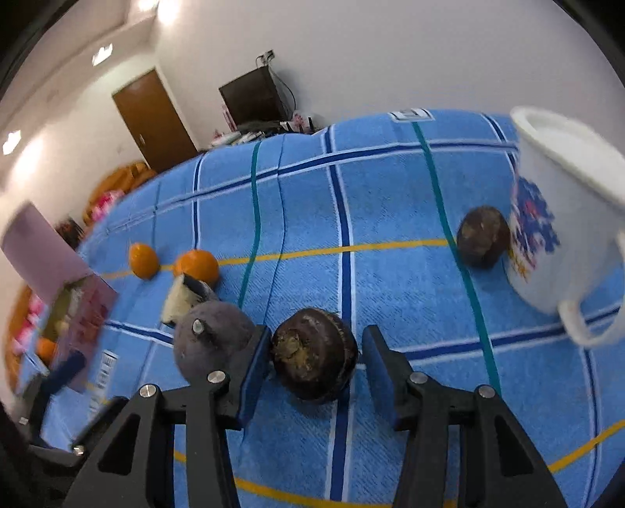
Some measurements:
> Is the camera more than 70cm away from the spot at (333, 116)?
yes
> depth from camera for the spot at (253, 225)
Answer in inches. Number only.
8.4
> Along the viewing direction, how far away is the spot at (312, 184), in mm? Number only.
192
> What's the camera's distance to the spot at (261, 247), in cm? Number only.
20.2
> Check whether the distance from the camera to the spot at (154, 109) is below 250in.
yes
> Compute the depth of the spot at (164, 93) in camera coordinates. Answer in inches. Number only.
105.1
